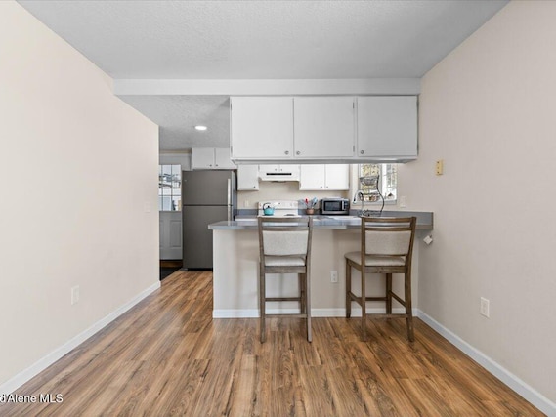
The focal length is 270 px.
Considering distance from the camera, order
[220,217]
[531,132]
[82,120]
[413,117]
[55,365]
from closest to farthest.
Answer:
[531,132]
[55,365]
[82,120]
[413,117]
[220,217]

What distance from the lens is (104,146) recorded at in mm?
2448

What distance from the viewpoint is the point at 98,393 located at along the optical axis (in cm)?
154

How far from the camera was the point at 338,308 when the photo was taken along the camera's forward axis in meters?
2.63

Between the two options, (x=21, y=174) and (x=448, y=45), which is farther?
(x=448, y=45)

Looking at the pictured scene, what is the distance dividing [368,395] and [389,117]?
7.59ft

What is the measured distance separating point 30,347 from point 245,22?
2471 mm

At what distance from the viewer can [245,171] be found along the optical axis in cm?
479

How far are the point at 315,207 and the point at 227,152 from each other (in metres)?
1.87

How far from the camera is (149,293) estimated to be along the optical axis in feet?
10.8

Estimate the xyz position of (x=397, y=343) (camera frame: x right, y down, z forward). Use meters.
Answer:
(0.93, 1.05, 2.11)

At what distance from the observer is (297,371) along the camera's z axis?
1.72 metres

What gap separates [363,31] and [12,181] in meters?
2.40

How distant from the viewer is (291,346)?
6.72 feet

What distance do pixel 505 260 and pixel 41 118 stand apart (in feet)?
10.1

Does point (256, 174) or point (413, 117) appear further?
point (256, 174)

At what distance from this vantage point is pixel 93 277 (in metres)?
2.26

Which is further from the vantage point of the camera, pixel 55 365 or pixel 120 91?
pixel 120 91

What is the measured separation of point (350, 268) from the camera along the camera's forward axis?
252cm

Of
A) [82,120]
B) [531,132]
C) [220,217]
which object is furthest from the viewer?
[220,217]

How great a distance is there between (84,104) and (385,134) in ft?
8.77

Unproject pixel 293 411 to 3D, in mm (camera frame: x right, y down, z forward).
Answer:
(79, 1044, 1388)

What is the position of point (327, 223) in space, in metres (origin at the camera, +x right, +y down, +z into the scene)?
(0.46, 0.14, 2.52)
